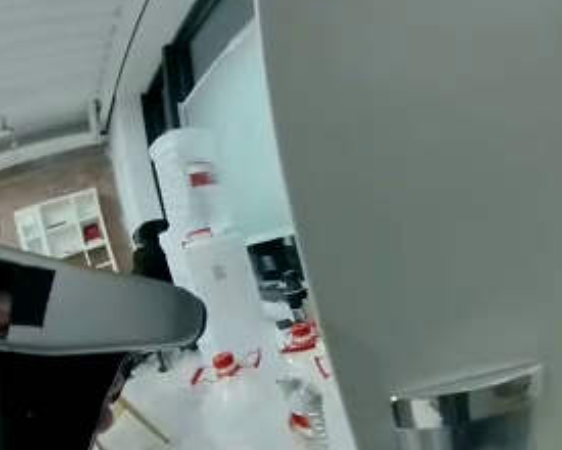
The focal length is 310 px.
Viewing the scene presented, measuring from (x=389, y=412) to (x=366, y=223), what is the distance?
5.6 cm

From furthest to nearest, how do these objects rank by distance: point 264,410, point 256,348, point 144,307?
point 256,348
point 264,410
point 144,307

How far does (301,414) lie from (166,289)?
38.13 inches

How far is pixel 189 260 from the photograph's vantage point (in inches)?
51.36

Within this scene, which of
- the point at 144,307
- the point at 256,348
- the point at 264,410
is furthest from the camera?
the point at 256,348

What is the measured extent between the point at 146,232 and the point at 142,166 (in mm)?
1219

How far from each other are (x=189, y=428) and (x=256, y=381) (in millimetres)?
875

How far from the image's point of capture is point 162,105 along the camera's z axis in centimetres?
336.9

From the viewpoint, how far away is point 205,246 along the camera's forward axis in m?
1.345

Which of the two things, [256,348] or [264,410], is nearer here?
[264,410]

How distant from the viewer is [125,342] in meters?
0.112

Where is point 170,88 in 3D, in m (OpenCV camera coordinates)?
(-0.946, -1.128, 2.765)

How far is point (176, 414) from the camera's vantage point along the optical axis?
1.637 meters

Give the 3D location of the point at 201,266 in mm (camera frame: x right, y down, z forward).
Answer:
(-324, 159, 1324)

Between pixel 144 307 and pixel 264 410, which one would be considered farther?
pixel 264 410

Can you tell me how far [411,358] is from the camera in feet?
0.244

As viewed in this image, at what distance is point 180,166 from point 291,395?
100.0 centimetres

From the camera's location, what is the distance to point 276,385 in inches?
36.99

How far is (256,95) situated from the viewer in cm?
178.1

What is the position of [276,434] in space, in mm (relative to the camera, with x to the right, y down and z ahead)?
(-58, 641, 859)

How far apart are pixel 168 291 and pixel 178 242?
1.350m

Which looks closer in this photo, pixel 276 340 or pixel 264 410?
pixel 264 410

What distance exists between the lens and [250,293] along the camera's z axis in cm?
141.2
